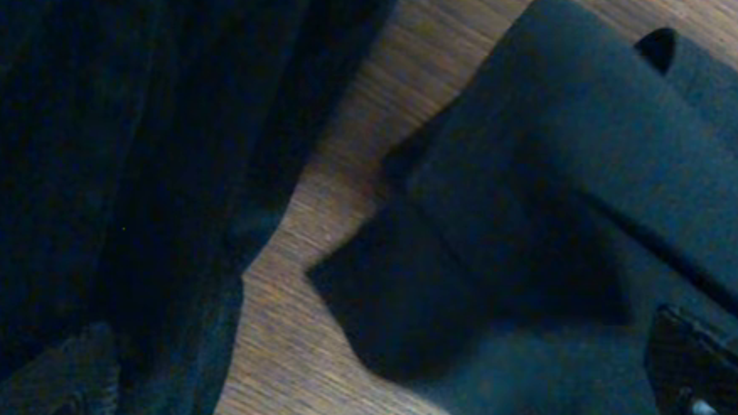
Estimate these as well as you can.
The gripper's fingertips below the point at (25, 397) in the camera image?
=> No.
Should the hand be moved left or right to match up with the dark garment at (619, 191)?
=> Right.
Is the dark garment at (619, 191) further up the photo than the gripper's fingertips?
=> Yes.
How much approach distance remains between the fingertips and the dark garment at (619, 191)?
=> 4.7 centimeters more.
